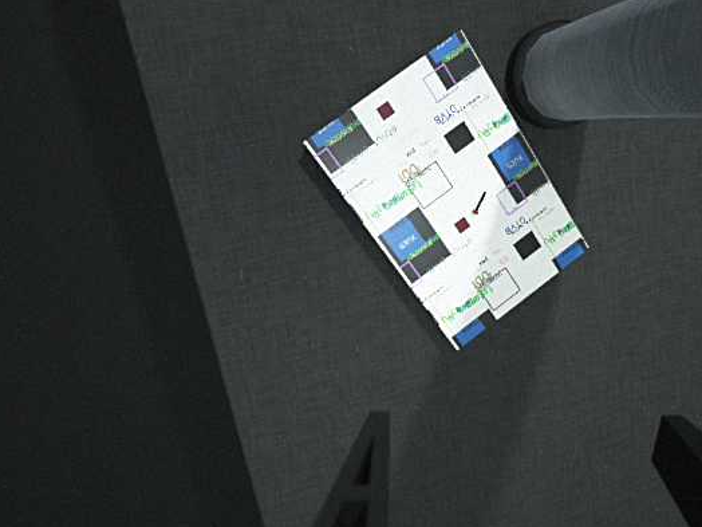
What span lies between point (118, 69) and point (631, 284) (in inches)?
46.19

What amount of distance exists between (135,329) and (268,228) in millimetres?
1035

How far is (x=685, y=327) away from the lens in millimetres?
475

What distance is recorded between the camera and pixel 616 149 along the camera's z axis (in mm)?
418

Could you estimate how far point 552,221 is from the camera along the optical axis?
1.318 feet

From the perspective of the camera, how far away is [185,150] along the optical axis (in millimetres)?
380

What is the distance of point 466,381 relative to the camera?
45.9 centimetres

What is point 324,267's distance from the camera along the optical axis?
0.416m

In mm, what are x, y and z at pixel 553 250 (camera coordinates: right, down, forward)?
(183, -12, 408)

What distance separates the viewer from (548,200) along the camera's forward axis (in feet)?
1.300

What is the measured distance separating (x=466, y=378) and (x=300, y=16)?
0.353m

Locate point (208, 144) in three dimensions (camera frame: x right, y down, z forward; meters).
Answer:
(-0.111, -0.094, 0.381)

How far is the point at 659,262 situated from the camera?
1.485ft

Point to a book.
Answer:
[436,184]

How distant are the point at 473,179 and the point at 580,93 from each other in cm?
10.9
